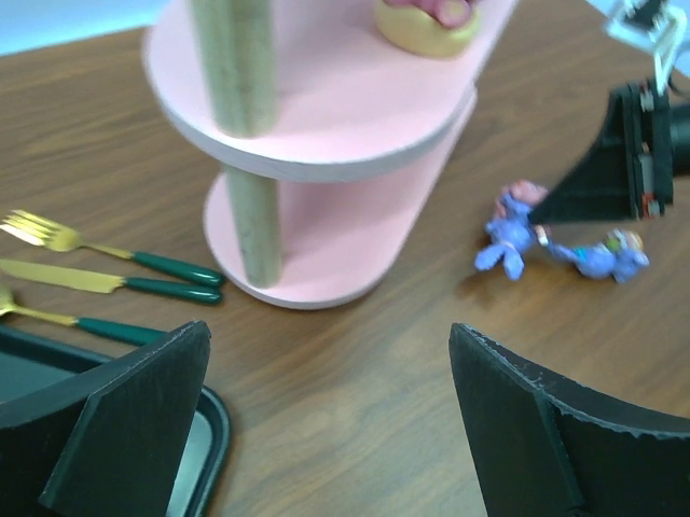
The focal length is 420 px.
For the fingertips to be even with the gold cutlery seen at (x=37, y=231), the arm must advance 18.5 cm.
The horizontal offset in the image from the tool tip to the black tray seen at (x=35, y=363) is 23.1 cm left.
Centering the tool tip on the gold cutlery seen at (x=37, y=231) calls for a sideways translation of 26.8 cm left.
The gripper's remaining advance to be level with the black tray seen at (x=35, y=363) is 7.3 cm.
